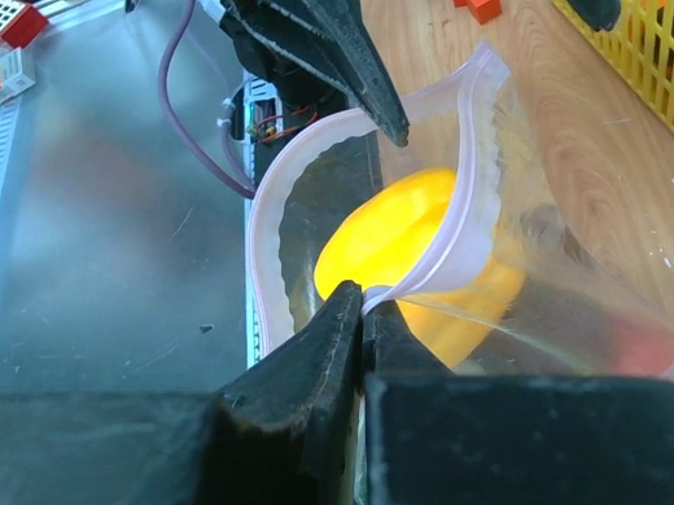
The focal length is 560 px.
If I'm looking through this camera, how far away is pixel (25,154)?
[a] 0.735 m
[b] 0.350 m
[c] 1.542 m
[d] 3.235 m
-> [a] 0.735 m
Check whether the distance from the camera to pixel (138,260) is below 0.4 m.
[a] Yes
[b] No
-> [b] No
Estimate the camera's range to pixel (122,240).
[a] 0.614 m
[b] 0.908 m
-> [a] 0.614 m
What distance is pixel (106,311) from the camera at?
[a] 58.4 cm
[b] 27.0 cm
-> [a] 58.4 cm
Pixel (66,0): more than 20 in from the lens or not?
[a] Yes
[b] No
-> [a] Yes
